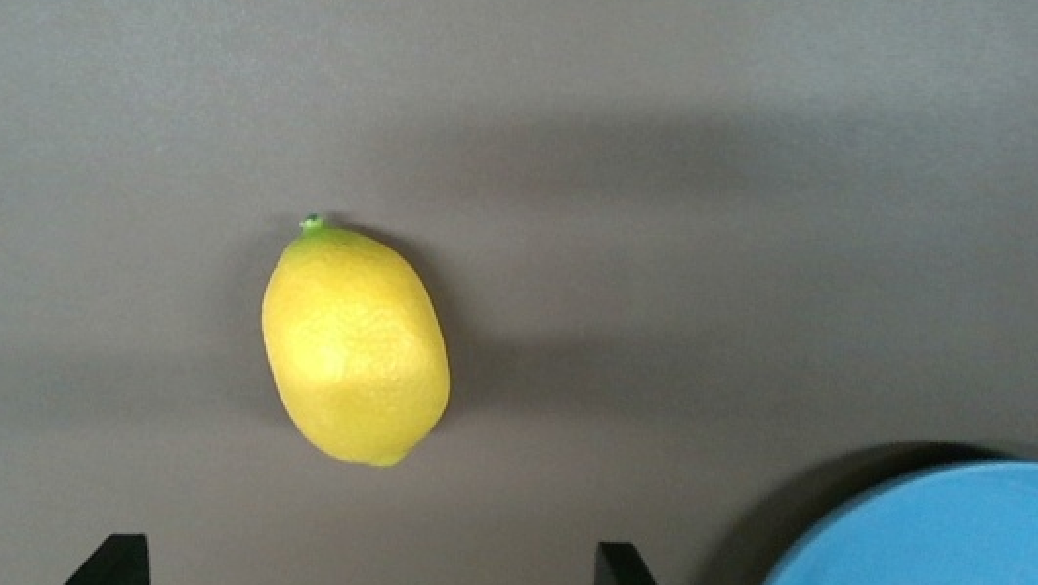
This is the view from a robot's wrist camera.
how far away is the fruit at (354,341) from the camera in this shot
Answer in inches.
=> 9.8 inches.
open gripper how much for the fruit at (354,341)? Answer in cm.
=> 6.0 centimeters.
